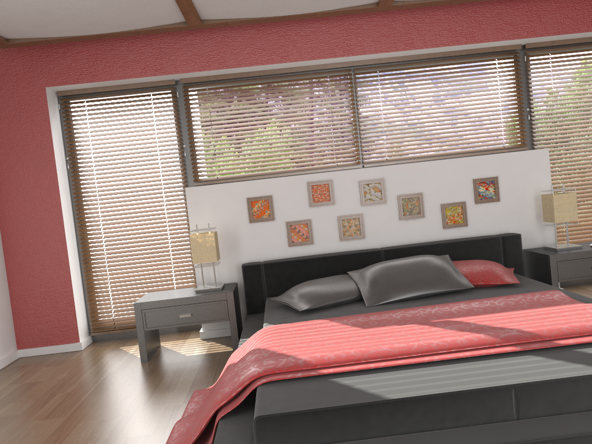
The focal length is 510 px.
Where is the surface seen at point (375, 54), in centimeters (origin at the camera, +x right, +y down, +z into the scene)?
(64, -134, 410)

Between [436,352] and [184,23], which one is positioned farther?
[184,23]

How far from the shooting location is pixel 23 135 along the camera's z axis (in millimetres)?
4027

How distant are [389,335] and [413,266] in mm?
1060

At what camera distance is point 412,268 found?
335 centimetres

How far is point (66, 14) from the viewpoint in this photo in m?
3.19

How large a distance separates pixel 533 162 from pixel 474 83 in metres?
0.83

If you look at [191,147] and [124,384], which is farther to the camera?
[191,147]

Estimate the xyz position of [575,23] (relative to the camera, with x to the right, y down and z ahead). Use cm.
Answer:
(226, -160, 415)

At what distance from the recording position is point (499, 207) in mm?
4097

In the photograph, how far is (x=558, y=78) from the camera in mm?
4338

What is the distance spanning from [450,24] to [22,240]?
3825 millimetres

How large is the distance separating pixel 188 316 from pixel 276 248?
0.88 meters

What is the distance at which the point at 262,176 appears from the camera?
427 cm

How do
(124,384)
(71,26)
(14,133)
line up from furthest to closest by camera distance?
(14,133), (71,26), (124,384)

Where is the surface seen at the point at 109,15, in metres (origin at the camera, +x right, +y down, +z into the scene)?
(-1.20, -1.33, 3.31)

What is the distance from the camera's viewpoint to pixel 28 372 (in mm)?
3678

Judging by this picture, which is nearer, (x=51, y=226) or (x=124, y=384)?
(x=124, y=384)

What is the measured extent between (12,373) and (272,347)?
237cm

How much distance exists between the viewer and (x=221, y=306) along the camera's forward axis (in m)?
3.61

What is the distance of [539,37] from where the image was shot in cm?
414

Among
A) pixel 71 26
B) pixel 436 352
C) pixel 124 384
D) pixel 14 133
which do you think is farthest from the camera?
pixel 14 133

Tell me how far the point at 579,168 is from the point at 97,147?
13.3 feet
